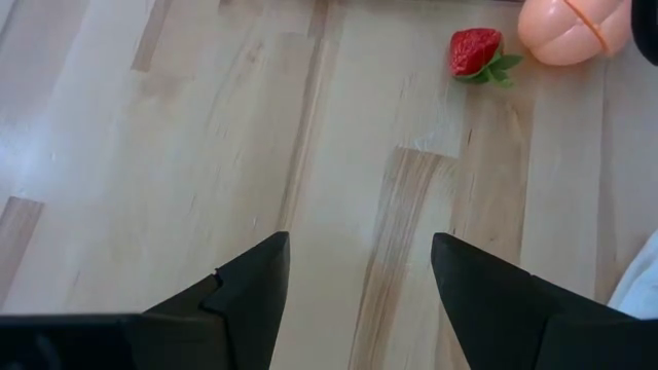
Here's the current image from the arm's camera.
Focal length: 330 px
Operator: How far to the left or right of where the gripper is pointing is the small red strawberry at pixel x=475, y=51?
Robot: right: 7.4 cm
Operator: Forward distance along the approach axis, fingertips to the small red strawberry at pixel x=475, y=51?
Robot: approximately 11.4 cm
